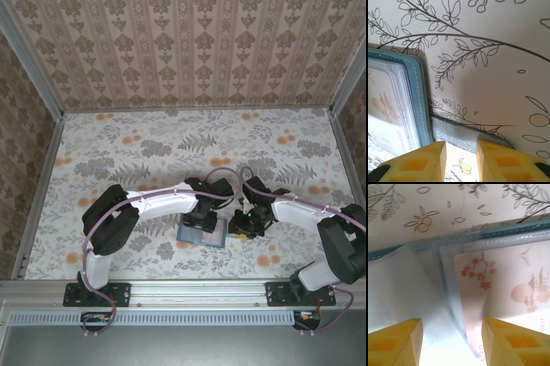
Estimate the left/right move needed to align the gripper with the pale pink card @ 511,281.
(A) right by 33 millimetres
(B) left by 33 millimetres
(A) right by 33 millimetres

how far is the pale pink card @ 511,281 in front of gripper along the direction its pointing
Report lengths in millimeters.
10 millimetres.

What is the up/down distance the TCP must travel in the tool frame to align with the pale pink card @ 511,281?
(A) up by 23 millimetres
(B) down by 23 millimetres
(A) up by 23 millimetres

